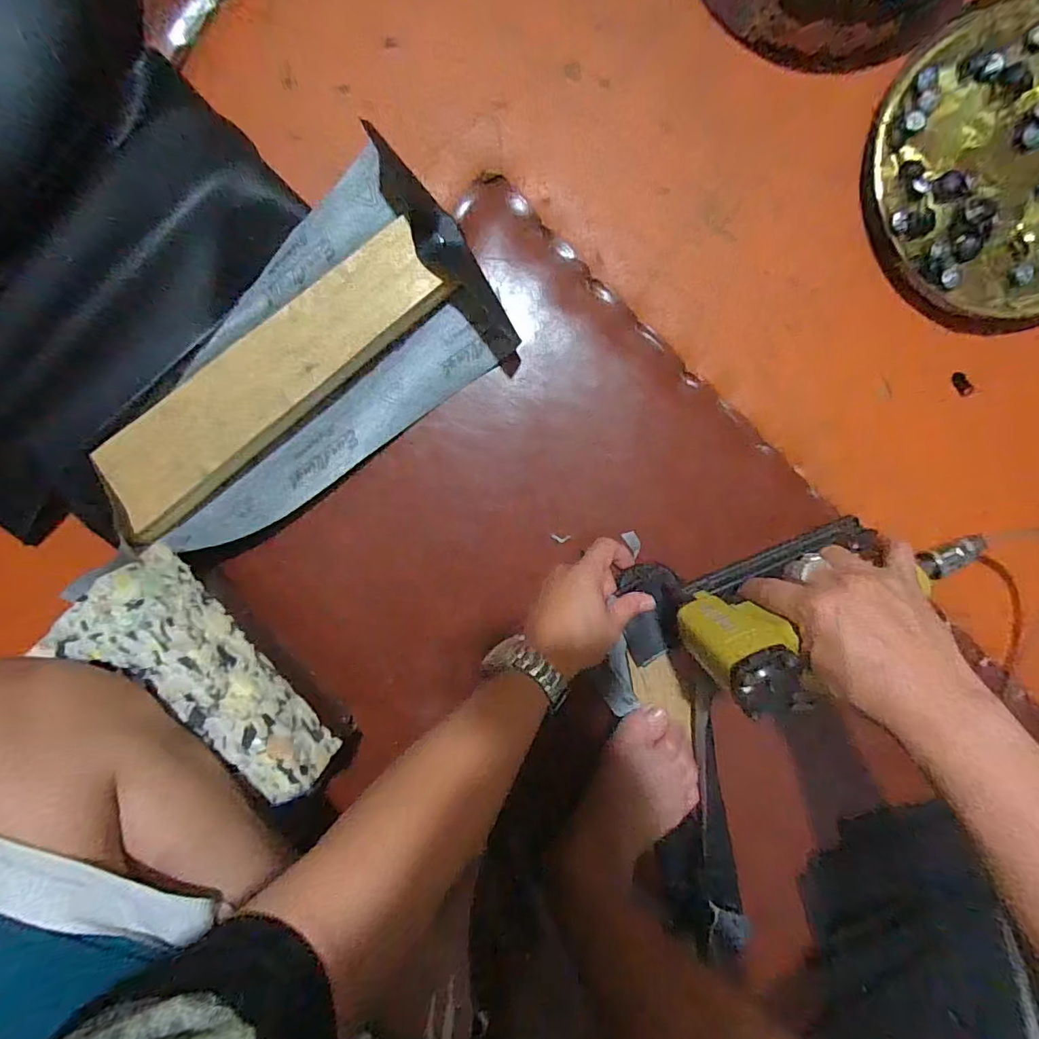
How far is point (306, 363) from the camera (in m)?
0.43
